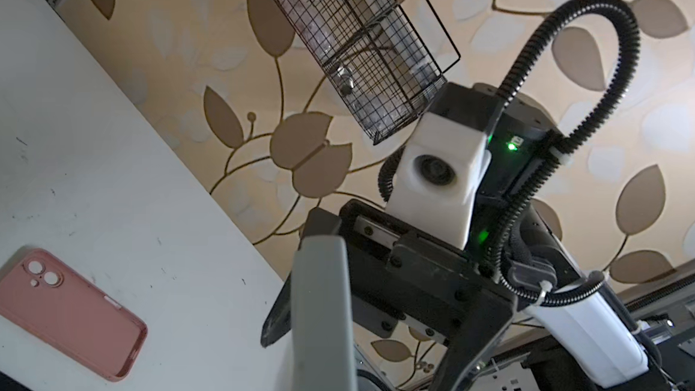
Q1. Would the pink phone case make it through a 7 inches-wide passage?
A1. Yes

